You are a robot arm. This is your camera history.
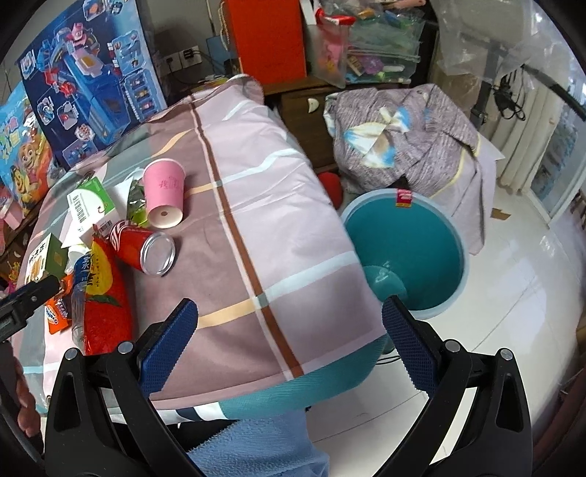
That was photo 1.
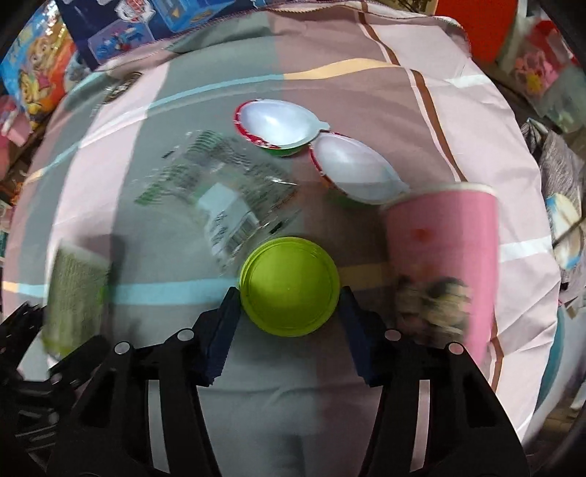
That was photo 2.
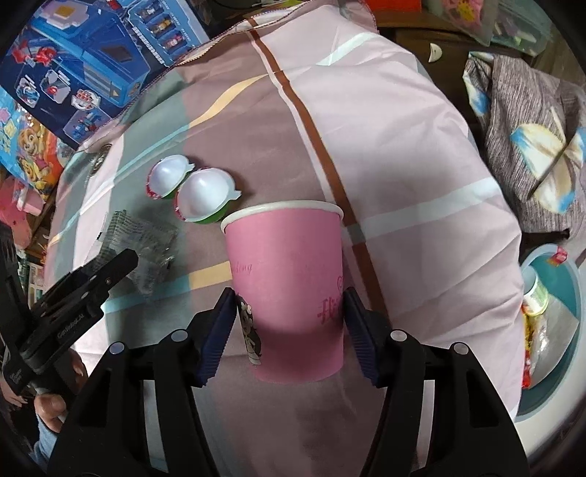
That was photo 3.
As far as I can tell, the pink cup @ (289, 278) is 3.7 inches from the camera.
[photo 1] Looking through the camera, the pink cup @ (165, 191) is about 10.4 inches away.
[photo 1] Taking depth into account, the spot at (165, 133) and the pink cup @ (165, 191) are 12.0 inches apart.
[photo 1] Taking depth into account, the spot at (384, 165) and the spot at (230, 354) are 15.3 inches apart.
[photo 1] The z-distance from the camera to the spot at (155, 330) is 3.0 inches.
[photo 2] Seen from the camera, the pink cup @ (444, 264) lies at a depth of 3.0 inches.
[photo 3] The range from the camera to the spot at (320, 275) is 3.8 inches.
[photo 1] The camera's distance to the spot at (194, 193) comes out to 12.9 inches.
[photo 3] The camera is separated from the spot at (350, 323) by 3.8 inches.
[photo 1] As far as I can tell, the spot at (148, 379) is 2.2 inches from the camera.
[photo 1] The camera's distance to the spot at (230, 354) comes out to 7.3 inches.
